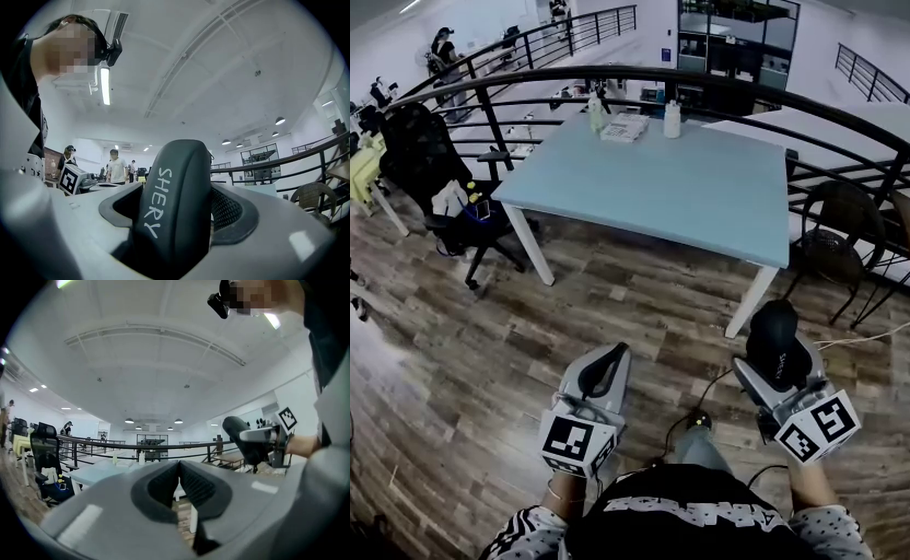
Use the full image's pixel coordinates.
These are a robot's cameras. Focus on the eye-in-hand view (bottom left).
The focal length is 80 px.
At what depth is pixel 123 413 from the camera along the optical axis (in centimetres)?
597.8

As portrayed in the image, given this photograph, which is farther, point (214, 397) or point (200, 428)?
point (200, 428)

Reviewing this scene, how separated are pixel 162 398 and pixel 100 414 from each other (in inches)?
150.42

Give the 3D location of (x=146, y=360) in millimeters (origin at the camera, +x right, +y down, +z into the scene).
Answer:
(-1043, -2057, 2369)

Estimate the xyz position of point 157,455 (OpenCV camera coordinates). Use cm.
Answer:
(-215.8, 401.0, 883.1)

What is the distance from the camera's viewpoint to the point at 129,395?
167.84 inches

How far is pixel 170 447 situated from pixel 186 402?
4.320 m

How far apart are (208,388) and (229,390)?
1.185 metres

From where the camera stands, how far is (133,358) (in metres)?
2.214

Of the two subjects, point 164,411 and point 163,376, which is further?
point 164,411

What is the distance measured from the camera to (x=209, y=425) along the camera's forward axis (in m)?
5.077

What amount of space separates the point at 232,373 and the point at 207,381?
1.149 metres

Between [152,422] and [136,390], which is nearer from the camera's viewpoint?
[136,390]

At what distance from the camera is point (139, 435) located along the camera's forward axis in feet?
25.140

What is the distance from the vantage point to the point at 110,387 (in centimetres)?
333.3

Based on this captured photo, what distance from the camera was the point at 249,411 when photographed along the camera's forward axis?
3769mm

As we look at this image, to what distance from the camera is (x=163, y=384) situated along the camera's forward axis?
370.0cm

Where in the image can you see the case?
[244,440]
